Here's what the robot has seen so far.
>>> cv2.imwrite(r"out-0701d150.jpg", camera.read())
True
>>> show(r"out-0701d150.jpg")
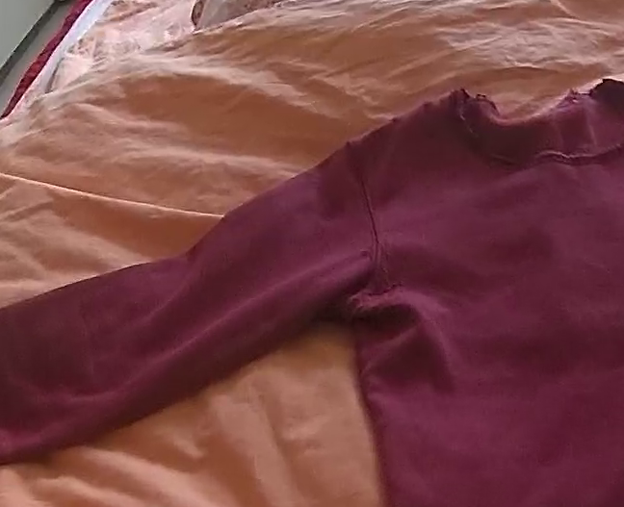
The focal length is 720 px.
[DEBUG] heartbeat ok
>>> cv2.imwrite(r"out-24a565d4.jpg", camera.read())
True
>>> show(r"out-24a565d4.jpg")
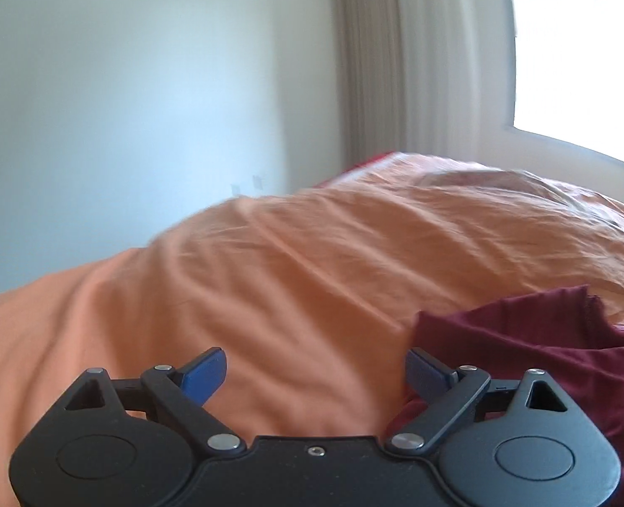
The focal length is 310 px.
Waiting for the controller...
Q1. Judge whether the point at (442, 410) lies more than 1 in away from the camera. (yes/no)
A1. yes

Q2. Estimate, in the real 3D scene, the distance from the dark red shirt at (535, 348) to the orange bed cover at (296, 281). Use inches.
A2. 9.0 in

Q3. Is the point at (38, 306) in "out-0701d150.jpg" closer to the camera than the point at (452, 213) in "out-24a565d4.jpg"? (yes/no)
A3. no

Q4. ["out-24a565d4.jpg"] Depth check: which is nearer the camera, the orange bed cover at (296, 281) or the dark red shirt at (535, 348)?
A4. the dark red shirt

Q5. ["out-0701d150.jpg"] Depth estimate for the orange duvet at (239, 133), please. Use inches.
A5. 25.4 in

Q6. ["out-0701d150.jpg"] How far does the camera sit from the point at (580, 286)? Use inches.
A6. 18.7 in

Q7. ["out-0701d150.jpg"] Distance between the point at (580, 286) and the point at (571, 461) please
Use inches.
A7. 5.3 in

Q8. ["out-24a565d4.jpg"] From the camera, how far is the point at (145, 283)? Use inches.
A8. 11.9 in

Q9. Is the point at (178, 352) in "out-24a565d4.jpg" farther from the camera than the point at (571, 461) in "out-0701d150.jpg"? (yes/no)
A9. no

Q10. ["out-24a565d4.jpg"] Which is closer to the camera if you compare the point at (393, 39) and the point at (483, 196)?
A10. the point at (483, 196)

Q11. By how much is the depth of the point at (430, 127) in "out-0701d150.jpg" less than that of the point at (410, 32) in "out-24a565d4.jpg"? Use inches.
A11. 52.0 in

